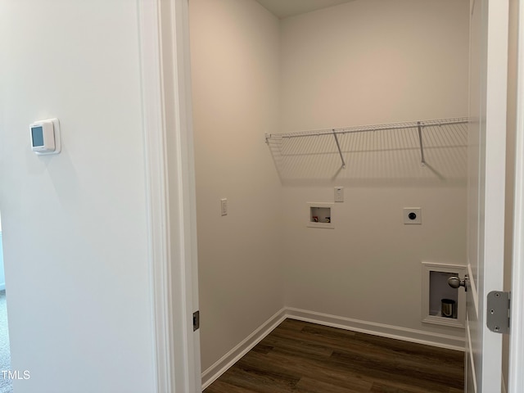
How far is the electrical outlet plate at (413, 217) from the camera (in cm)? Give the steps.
Edges: (403, 215), (421, 215)
Physical size ≈ 14.1 cm
Size in the image = 421 - 403 = 18 px
Focal length ≈ 350 px
Depth = focal length * physical size / size in the image = 350 * 14.1 / 18 = 274.2 cm
